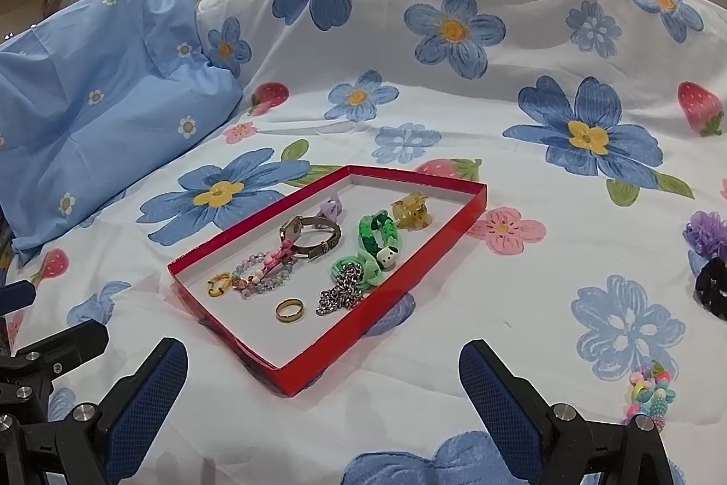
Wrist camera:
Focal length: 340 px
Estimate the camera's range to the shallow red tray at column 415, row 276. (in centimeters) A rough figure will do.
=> roughly 26 centimeters
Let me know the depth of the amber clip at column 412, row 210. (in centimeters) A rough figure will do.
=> roughly 33 centimeters
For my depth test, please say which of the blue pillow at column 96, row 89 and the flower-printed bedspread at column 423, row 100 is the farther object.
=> the blue pillow
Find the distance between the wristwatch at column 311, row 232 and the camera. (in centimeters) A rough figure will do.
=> roughly 38 centimeters
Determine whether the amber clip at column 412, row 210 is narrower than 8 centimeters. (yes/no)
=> yes
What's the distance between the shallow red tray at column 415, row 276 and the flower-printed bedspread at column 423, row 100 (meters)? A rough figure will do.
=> roughly 0.42 meters
